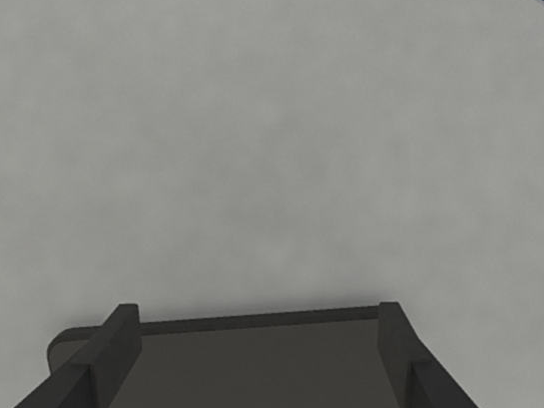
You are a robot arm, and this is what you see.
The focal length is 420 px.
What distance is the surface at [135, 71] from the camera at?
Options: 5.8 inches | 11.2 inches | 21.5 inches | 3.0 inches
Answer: 5.8 inches
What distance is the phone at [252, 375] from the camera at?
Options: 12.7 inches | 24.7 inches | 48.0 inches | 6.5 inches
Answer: 6.5 inches
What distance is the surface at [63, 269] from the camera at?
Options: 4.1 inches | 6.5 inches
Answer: 6.5 inches
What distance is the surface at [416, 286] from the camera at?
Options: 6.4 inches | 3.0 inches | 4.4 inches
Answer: 6.4 inches
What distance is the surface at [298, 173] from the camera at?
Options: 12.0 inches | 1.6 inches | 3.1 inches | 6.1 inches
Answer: 6.1 inches
